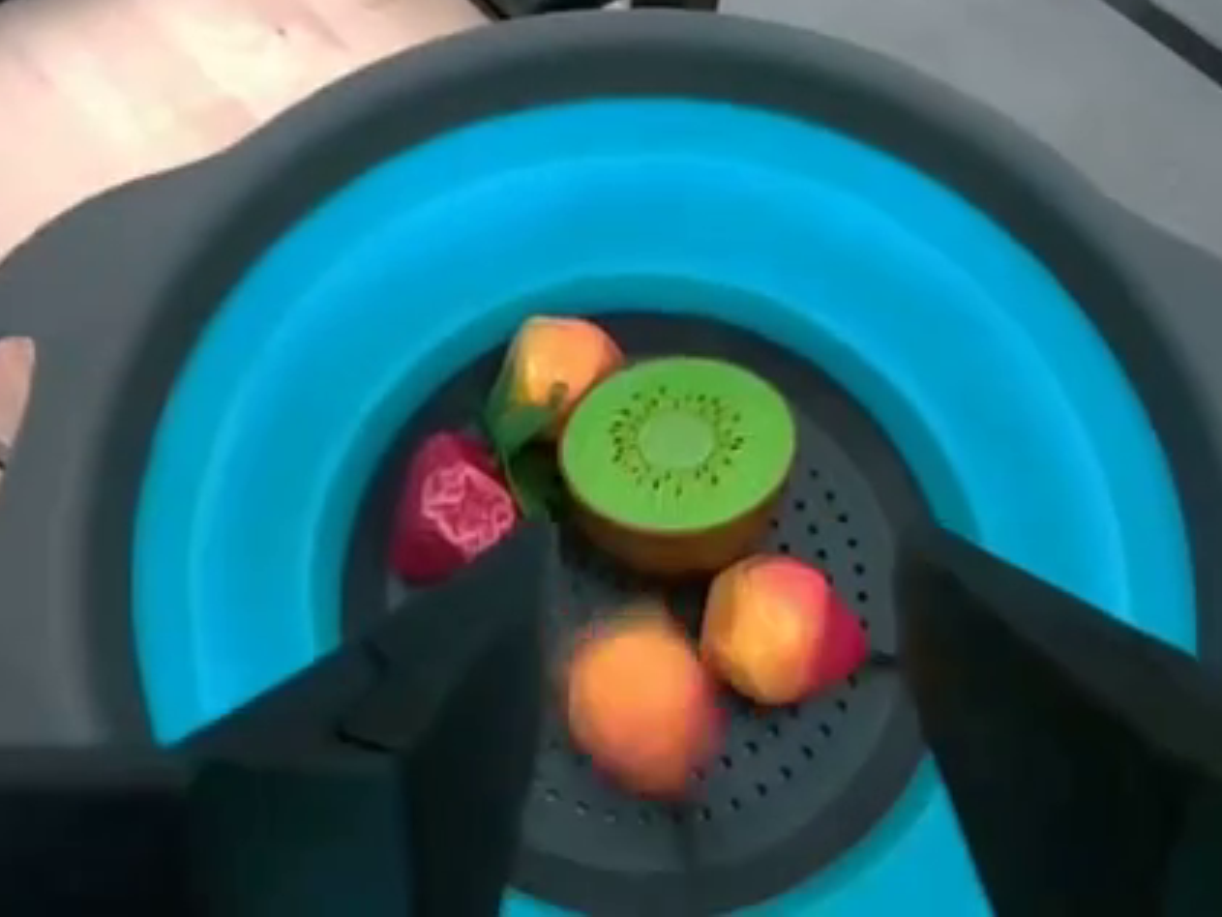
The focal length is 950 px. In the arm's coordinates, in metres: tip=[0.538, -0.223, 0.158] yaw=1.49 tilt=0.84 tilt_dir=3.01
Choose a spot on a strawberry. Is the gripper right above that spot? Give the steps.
Strawberry: pixel (451, 509)
Going straight down, the gripper lands at: (673, 696)
Error right in the picture ~ -0.046 m
Error up in the picture ~ 0.037 m
Picture right, in the arm's axes = (cos(yaw), sin(yaw)) = (cos(1.49), sin(1.49)) = (0.081, 0.997)
Picture up, in the arm's axes = (-sin(yaw), cos(yaw)) = (-0.997, 0.081)
Move = error right * picture right + error up * picture up = -0.046 * (0.081, 0.997) + 0.037 * (-0.997, 0.081) = (-0.041, -0.043) m
New position = tip + move = (0.538, -0.223) + (-0.041, -0.043) = (0.497, -0.266) m
Length of the move = sqrt((-0.041)**2 + (-0.043)**2) = 0.059 m
Lined up (within 0.02 m)? 0.059 >= 0.02, so no
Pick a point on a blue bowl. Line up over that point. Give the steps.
Blue bowl: pixel (236, 494)
Going straight down, the gripper lands at: (673, 696)
Error right in the picture ~ -0.083 m
Error up in the picture ~ 0.031 m
Picture right, in the arm's axes = (cos(yaw), sin(yaw)) = (cos(1.49), sin(1.49)) = (0.081, 0.997)
Picture up, in the arm's axes = (-sin(yaw), cos(yaw)) = (-0.997, 0.081)
Move = error right * picture right + error up * picture up = -0.083 * (0.081, 0.997) + 0.031 * (-0.997, 0.081) = (-0.038, -0.080) m
New position = tip + move = (0.538, -0.223) + (-0.038, -0.080) = (0.500, -0.303) m
Length of the move = sqrt((-0.038)**2 + (-0.080)**2) = 0.089 m
Lined up already (within 0.02 m)? 0.089 >= 0.02, so no
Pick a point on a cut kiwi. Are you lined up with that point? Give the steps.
Cut kiwi: pixel (674, 462)
Going straight down, the gripper lands at: (673, 696)
Error right in the picture ~ 0.000 m
Error up in the picture ~ 0.047 m
Picture right, in the arm's axes = (cos(yaw), sin(yaw)) = (cos(1.49), sin(1.49)) = (0.081, 0.997)
Picture up, in the arm's axes = (-sin(yaw), cos(yaw)) = (-0.997, 0.081)
Move = error right * picture right + error up * picture up = 0.000 * (0.081, 0.997) + 0.047 * (-0.997, 0.081) = (-0.047, 0.004) m
New position = tip + move = (0.538, -0.223) + (-0.047, 0.004) = (0.491, -0.219) m
Length of the move = sqrt((-0.047)**2 + 0.004**2) = 0.047 m
Lined up (within 0.02 m)? 0.047 >= 0.02, so no
